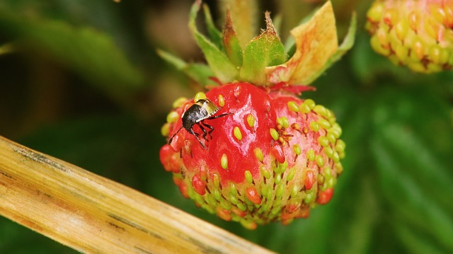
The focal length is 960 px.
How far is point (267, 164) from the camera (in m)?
0.07
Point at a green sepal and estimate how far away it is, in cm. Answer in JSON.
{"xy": [262, 54], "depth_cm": 7.1}
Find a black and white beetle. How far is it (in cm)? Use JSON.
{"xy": [199, 119], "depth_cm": 6.7}
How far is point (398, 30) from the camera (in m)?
0.08
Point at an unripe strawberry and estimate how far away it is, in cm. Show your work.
Pixel: (255, 155)
Opposite edges: (161, 151), (340, 158)
Span in the image = √((340 − 161)² + (158 − 151)²) = 179 px
Physical span ≈ 1.3 cm
Depth = focal length × physical span / span in the image = 960 × 1.3 / 179 = 7.0 cm
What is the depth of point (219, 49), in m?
0.07
